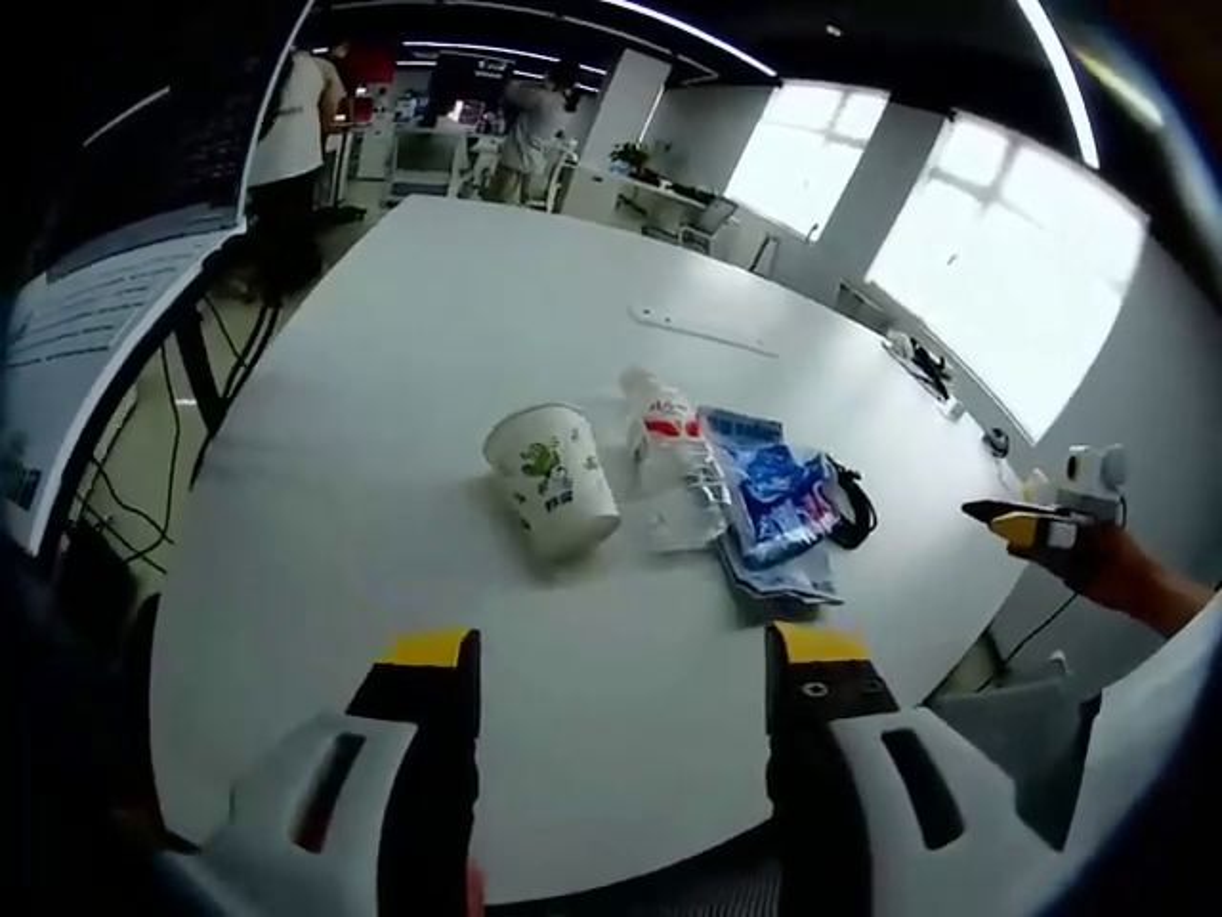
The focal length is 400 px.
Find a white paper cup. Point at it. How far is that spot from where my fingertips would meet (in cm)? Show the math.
Where the fingertips would meet: pixel (616, 610), depth ≈ 12.4 cm
White paper cup: pixel (541, 449), depth ≈ 23.1 cm
Forward = object depth - fingertip depth = 23.1 - 12.4 = 10.7 cm
Right of the fingertips ≈ -4.5 cm
Down from the fingertips ≈ -5.3 cm
Distance = √(forward² + right² + down²) = √(10.7² + (-4.5)² + (-5.3)²) = 12.8 cm
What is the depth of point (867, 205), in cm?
226.0
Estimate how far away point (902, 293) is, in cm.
216.9
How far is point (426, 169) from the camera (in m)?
1.695
